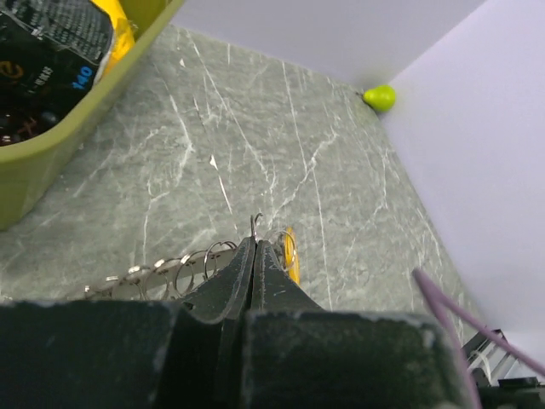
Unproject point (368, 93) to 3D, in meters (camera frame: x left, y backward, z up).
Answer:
(-0.271, -0.929, 0.317)

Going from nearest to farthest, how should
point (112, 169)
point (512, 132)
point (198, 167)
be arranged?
point (112, 169), point (198, 167), point (512, 132)

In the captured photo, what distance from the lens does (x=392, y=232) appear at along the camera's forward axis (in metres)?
0.711

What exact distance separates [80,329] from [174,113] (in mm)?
504

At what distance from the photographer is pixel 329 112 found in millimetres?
785

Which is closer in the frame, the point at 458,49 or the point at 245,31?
the point at 245,31

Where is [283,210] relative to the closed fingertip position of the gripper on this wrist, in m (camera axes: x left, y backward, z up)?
(-0.025, -0.389, 0.011)

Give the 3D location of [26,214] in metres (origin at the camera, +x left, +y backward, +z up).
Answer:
(0.238, -0.321, -0.007)

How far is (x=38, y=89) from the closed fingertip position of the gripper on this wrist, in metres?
0.233

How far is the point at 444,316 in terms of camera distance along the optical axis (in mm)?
683

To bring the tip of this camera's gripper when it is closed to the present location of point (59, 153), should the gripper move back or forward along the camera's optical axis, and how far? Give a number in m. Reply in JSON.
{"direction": "forward", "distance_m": 0.111}

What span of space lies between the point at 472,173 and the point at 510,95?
0.190 meters

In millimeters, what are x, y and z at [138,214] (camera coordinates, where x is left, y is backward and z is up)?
(156, -390, -9)

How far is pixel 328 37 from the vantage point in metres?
0.746

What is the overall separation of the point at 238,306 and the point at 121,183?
36.5cm

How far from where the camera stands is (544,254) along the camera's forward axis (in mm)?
720

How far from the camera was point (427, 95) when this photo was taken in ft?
2.904

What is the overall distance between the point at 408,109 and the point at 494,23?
26.0 cm

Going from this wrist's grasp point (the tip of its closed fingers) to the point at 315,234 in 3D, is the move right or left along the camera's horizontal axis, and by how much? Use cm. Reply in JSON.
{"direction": "right", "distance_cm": 8.0}

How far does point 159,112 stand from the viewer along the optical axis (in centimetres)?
48.0

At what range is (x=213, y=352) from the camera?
0.164 ft

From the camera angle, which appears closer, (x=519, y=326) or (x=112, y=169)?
(x=112, y=169)

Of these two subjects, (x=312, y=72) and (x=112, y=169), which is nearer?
(x=112, y=169)

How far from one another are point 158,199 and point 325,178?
0.346 metres

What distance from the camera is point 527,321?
2.462 feet

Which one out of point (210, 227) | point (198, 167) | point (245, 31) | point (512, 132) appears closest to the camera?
point (210, 227)

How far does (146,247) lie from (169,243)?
1.07 inches
